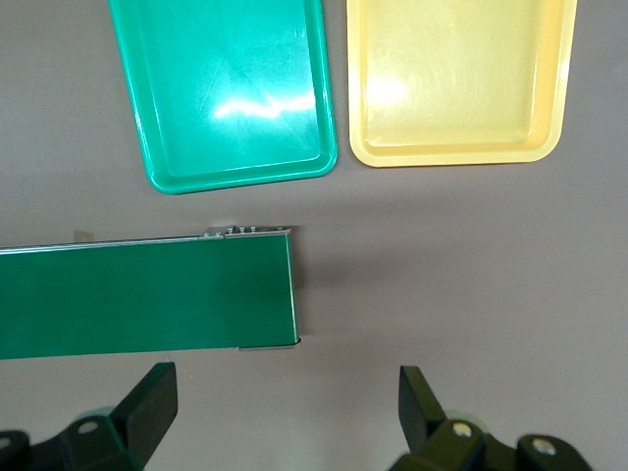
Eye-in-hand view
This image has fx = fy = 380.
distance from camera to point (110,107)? Maybe 503 millimetres.
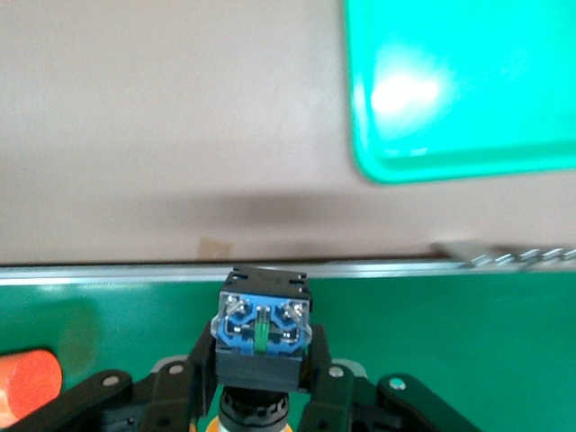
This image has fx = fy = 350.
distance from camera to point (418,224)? Maybe 291 millimetres.
